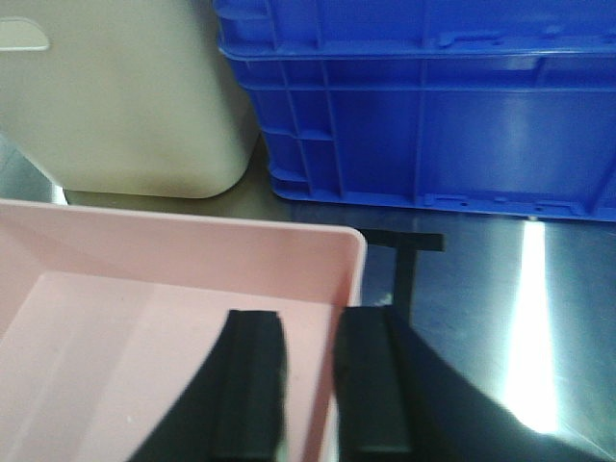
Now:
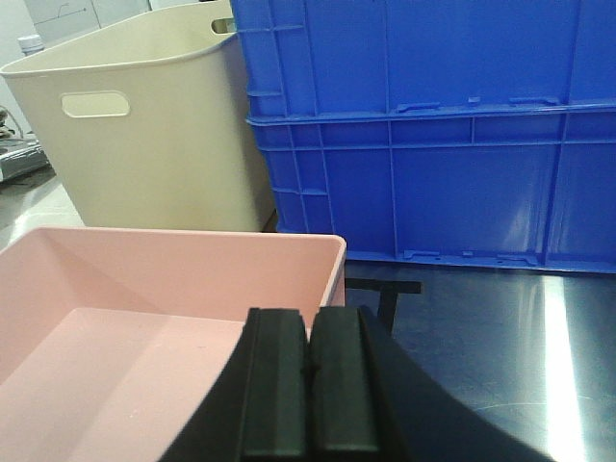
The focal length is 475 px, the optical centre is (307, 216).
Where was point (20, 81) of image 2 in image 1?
out of view
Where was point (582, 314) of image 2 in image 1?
out of view
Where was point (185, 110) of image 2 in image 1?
[130, 41]
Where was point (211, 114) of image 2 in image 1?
[168, 41]
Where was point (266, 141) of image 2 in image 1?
[249, 76]
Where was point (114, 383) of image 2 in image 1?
[105, 380]
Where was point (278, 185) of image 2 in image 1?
[269, 124]
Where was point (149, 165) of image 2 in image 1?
[95, 106]
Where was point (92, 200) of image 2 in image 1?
[32, 141]
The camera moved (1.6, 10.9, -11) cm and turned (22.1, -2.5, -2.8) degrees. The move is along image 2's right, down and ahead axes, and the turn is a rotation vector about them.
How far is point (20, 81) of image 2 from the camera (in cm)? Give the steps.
Match in image 1: out of view, so can't triangulate
Depth by eye ~ 47.6 cm
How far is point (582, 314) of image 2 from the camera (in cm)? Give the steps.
Match in image 1: out of view, so can't triangulate
Depth by eye ~ 41.6 cm
